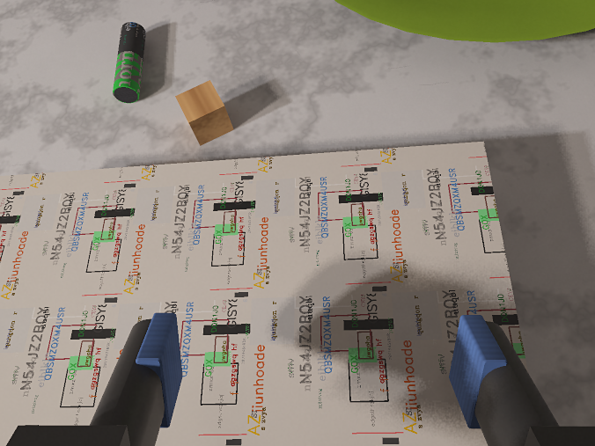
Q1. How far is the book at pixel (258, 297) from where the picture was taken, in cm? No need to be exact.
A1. Around 20 centimetres.

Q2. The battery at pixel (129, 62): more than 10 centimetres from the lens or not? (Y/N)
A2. Y.

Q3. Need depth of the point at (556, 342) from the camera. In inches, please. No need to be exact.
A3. Around 8 inches.

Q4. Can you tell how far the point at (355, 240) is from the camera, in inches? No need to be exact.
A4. Around 8 inches.

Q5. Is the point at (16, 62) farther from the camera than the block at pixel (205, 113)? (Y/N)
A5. Y.

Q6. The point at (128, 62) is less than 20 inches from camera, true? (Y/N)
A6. Y.

